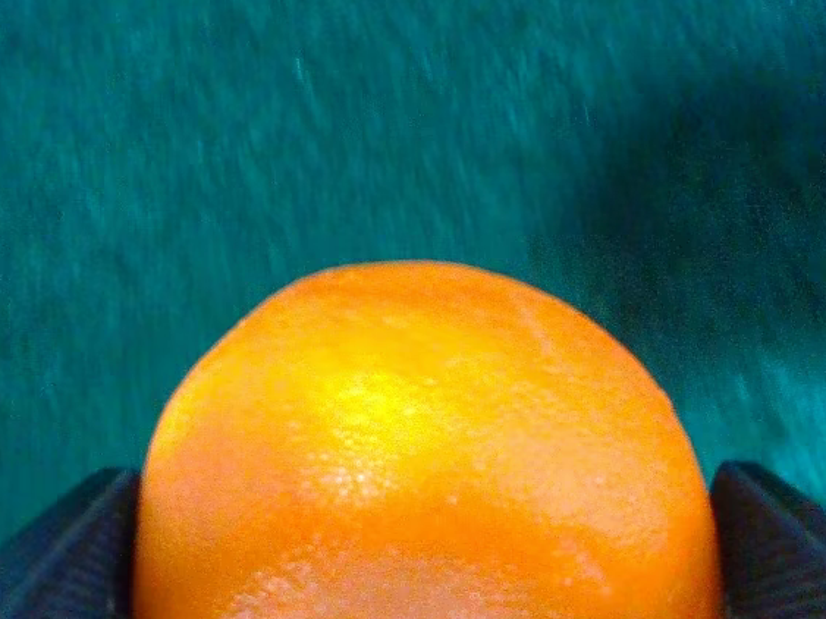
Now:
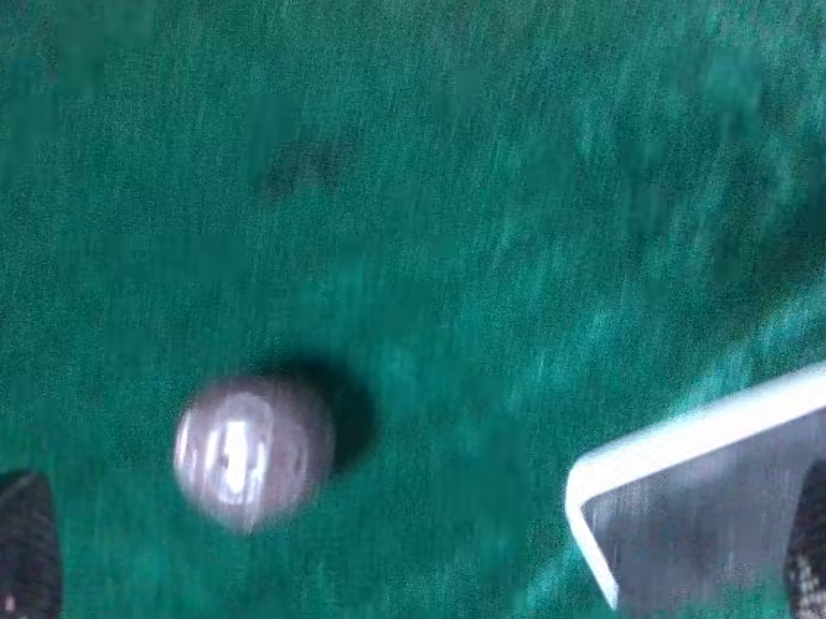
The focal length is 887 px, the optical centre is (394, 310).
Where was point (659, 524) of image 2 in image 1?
out of view
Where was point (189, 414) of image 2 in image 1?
out of view
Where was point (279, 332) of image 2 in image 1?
out of view
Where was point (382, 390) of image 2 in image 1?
out of view
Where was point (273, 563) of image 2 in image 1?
out of view
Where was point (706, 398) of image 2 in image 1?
out of view
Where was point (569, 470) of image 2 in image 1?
out of view
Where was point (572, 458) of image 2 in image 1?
out of view
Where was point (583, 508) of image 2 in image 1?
out of view
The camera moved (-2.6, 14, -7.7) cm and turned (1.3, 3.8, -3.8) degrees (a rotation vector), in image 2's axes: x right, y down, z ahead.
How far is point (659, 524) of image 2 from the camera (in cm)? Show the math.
Same point in image 1: out of view, so can't triangulate
Estimated depth ≈ 32.1 cm
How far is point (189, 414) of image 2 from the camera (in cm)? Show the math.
Same point in image 1: out of view, so can't triangulate
Estimated depth ≈ 32.0 cm
